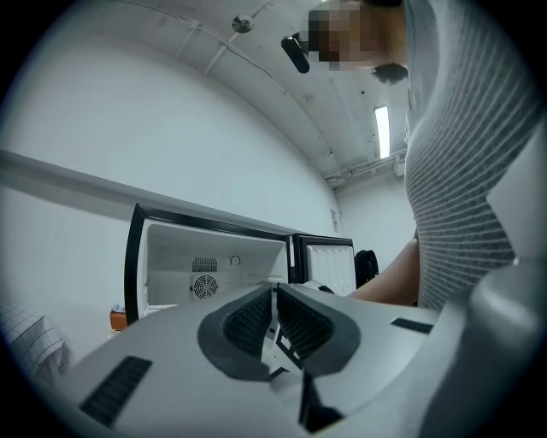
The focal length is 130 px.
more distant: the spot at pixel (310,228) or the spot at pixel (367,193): the spot at pixel (367,193)
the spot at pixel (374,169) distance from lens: 265.7 cm
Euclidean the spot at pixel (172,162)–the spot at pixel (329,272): 103.8 cm
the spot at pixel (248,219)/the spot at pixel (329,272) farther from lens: the spot at pixel (248,219)
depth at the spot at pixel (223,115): 105.6 cm
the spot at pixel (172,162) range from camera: 65.7 cm
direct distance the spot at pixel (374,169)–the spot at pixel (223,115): 344.9 cm
